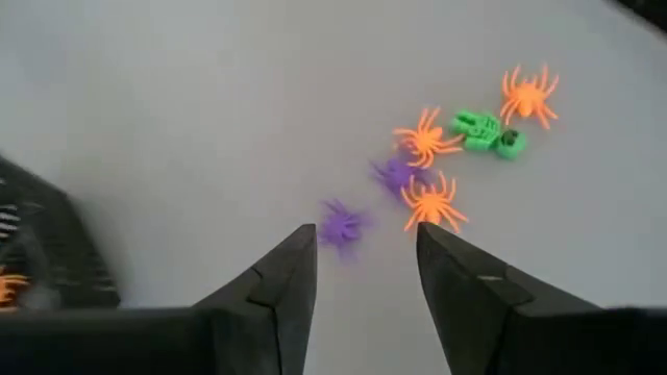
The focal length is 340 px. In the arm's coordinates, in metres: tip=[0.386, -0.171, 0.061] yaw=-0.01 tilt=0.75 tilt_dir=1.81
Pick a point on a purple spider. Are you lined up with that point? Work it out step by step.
Purple spider: pixel (343, 223)
Where the gripper would land, going straight down: (382, 265)
Offset right in the picture ≈ -0.019 m
Offset up in the picture ≈ 0.022 m
Picture right, in the arm's axes = (cos(yaw), sin(yaw)) = (cos(-0.01), sin(-0.01)) = (1.000, -0.010)
Picture up, in the arm's axes = (-sin(yaw), cos(yaw)) = (0.010, 1.000)
Move = offset right × picture right + offset up × picture up = -0.019 × (1.000, -0.010) + 0.022 × (0.010, 1.000) = (-0.019, 0.022) m
New position = tip + move = (0.386, -0.171) + (-0.019, 0.022) = (0.367, -0.149) m
Distance to move = √((-0.019)² + 0.022²) = 0.029 m
Lined up (within 0.02 m)? 0.029 ≥ 0.02, so no
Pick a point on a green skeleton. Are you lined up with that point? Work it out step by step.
Green skeleton: pixel (485, 129)
Where the gripper would land, going straight down: (382, 265)
Offset right in the picture ≈ 0.052 m
Offset up in the picture ≈ 0.062 m
Picture right, in the arm's axes = (cos(yaw), sin(yaw)) = (cos(-0.01), sin(-0.01)) = (1.000, -0.010)
Picture up, in the arm's axes = (-sin(yaw), cos(yaw)) = (0.010, 1.000)
Move = offset right × picture right + offset up × picture up = 0.052 × (1.000, -0.010) + 0.062 × (0.010, 1.000) = (0.053, 0.061) m
New position = tip + move = (0.386, -0.171) + (0.053, 0.061) = (0.439, -0.110) m
Distance to move = √(0.053² + 0.061²) = 0.081 m
Lined up (within 0.02 m)? 0.081 ≥ 0.02, so no
